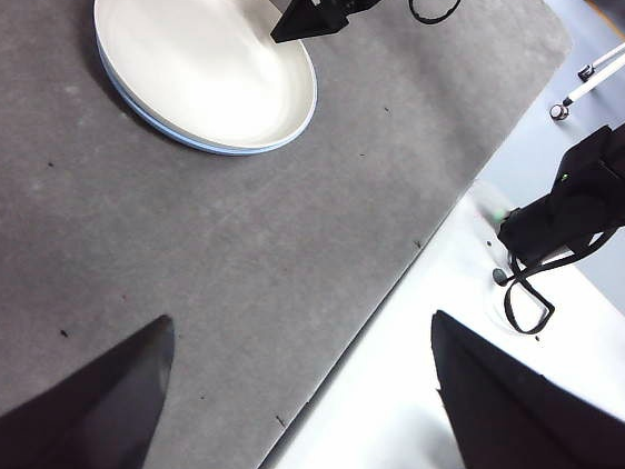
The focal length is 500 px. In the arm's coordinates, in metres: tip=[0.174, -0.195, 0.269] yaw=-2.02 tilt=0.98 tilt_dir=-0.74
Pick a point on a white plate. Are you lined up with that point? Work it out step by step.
White plate: at (182, 28)
Spot straight below the gripper: (147, 450)
Error right in the picture ≈ -0.029 m (measured parallel to the ground, though from here the point appears right of the landing spot)
Error up in the picture ≈ 0.355 m
Picture right, in the arm's axes = (cos(yaw), sin(yaw)) = (cos(-2.02), sin(-2.02)) = (-0.434, -0.901)
Picture up, in the arm's axes = (-sin(yaw), cos(yaw)) = (0.901, -0.434)
Move = error right · picture right + error up · picture up = -0.029 · (-0.434, -0.901) + 0.355 · (0.901, -0.434) = (0.332, -0.128) m
Goal = tip + move = (0.174, -0.195) + (0.332, -0.128) = (0.506, -0.323) m
Length of the move = √(0.332² + (-0.128)²) = 0.356 m
Lined up (within 0.02 m)? 0.356 ≥ 0.02, so no
